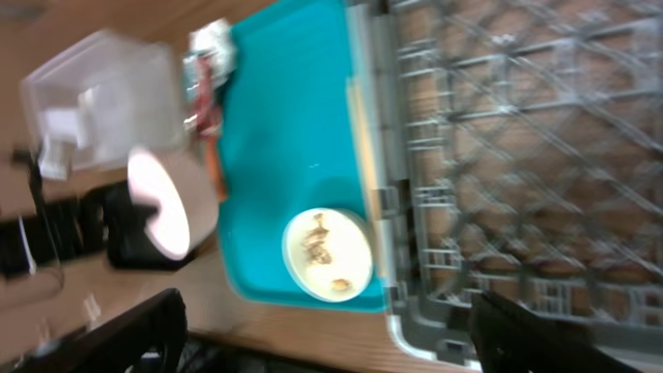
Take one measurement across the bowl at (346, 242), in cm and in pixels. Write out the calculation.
Actual size ≈ 12.0 cm
Edge pixels: (327, 208), (327, 300)
Size in pixels = 300 − 208 = 92 px
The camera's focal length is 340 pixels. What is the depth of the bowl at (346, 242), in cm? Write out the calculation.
Depth = focal length × actual size / size in pixels = 340 × 12.0 / 92 = 44.3 cm
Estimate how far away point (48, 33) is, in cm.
78.8
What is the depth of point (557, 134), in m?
0.307
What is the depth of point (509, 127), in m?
0.327
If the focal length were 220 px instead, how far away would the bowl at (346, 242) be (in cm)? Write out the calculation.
Depth = focal length × actual size / size in pixels = 220 × 12.0 / 92 = 28.7 cm
